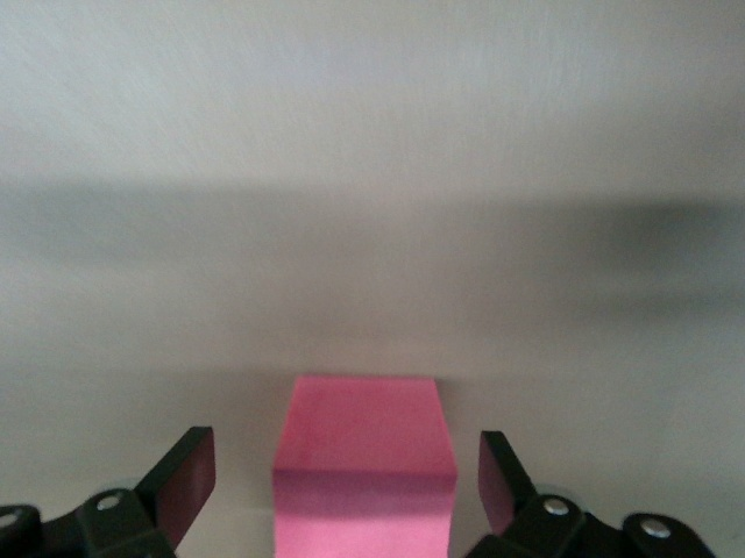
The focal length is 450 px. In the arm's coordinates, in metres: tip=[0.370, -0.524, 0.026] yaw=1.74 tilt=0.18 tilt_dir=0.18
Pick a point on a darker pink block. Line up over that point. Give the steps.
Darker pink block: pixel (362, 466)
Going straight down, the gripper lands at: (347, 454)
Error right in the image ≈ 0.007 m
Error up in the image ≈ 0.009 m, after correcting for the viewing angle (in raw pixels, the point is below the landing spot)
Image right, in the arm's axes = (cos(yaw), sin(yaw)) = (cos(1.74), sin(1.74)) = (-0.168, 0.986)
Image up, in the arm's axes = (-sin(yaw), cos(yaw)) = (-0.986, -0.168)
Move = error right × image right + error up × image up = 0.007 × (-0.168, 0.986) + 0.009 × (-0.986, -0.168) = (-0.010, 0.005) m
Goal = tip + move = (0.370, -0.524) + (-0.010, 0.005) = (0.360, -0.519) m
Length of the move = √((-0.010)² + 0.005²) = 0.011 m
Lined up before the move (within 0.02 m)? 0.011 < 0.02, so yes
